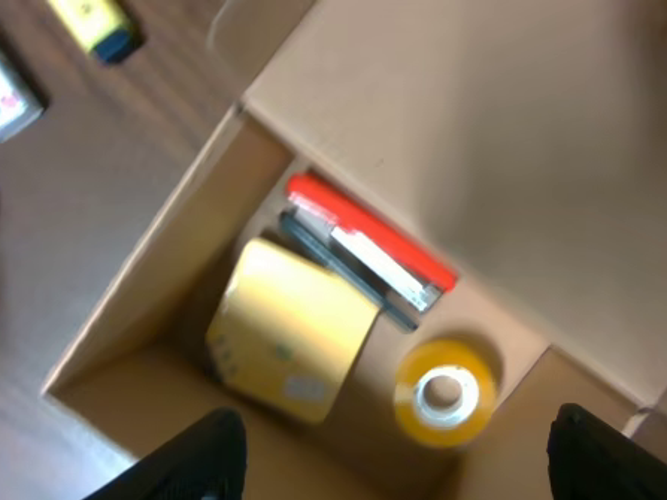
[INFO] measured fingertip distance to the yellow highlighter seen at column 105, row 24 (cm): 26.7
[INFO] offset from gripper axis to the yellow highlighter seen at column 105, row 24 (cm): 14.9 left, then 8.2 up
